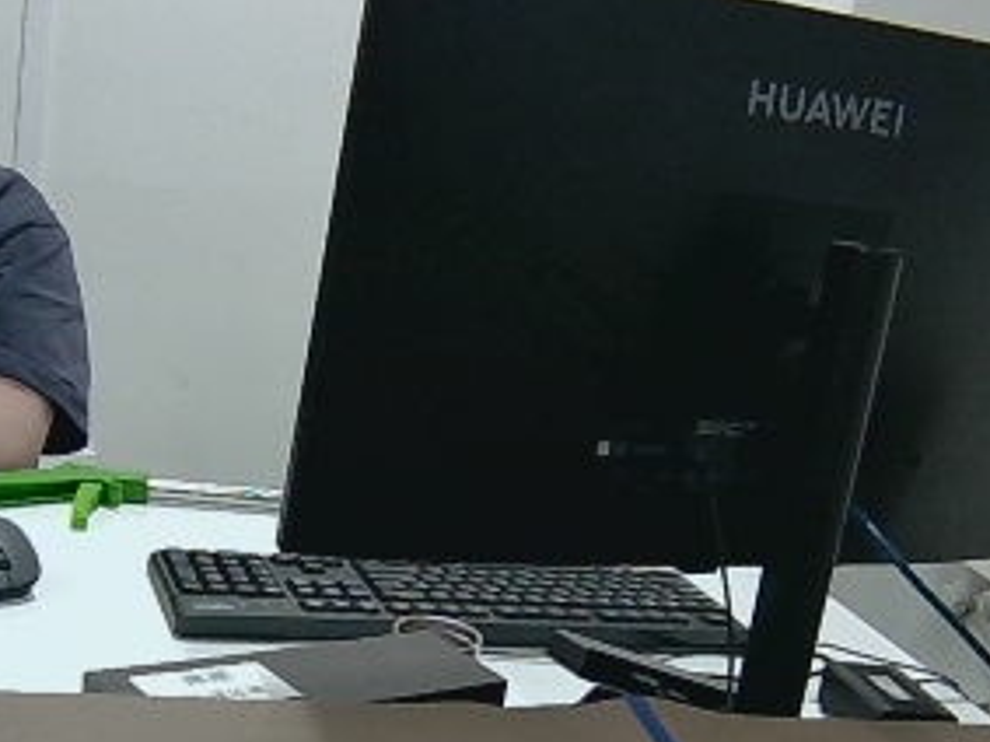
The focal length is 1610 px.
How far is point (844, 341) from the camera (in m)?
0.842
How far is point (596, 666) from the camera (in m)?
0.993
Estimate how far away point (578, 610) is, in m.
1.210
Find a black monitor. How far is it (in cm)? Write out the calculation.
Position in the image: (578, 355)
Edges: (665, 560), (776, 4)
Size in the image = sqrt((776 - 665)^2 + (560 - 4)^2) = 567 px
Real size ≈ 31.1 cm
Depth = focal length * real size / size in the image = 1610 * 31.1 / 567 = 88.3 cm
